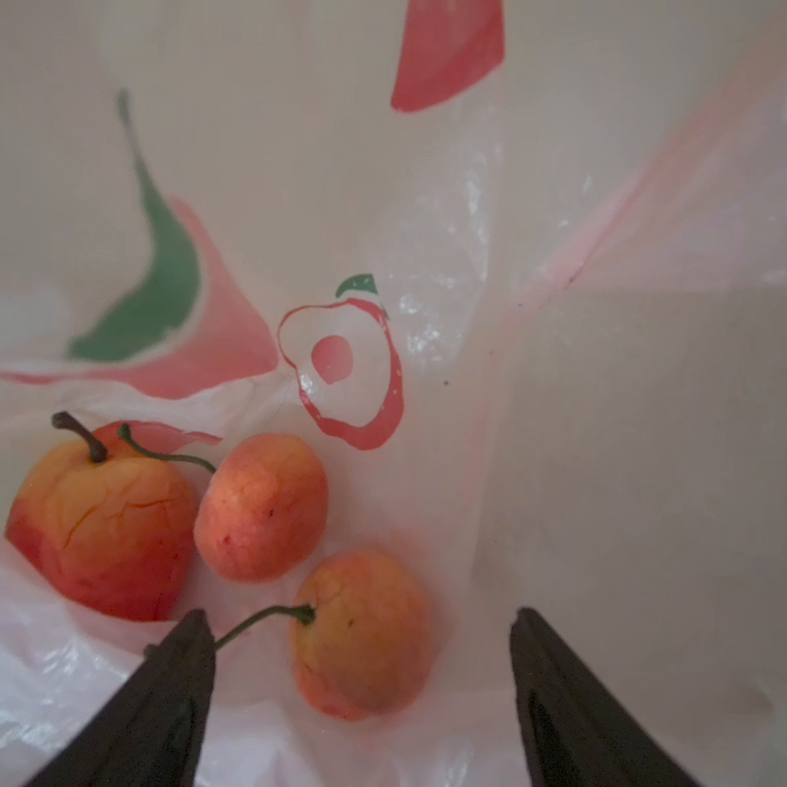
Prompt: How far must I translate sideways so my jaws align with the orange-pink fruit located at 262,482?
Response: 2.9 centimetres to the left

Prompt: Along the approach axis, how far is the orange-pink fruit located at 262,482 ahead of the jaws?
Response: 5.1 centimetres

